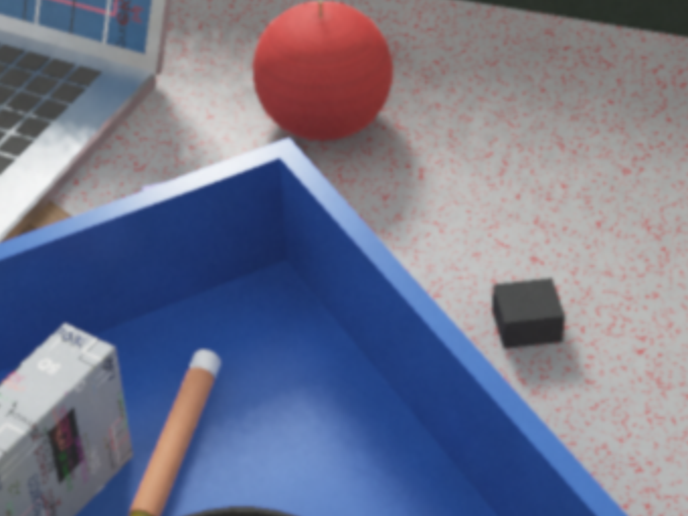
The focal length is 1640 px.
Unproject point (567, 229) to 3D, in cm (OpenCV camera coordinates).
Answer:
(12.5, -1.6, 92.4)

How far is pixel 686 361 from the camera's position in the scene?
0.846 meters

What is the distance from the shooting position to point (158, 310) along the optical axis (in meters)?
0.876

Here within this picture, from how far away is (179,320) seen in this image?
87.0cm

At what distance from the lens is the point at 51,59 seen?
1034mm

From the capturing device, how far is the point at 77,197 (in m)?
0.953

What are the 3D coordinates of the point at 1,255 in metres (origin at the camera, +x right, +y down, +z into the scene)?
(-0.168, -0.001, 0.803)

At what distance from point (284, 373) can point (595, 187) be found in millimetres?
231

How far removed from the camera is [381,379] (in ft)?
2.741

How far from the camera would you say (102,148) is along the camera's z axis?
0.987 m

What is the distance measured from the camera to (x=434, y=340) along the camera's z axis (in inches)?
30.00
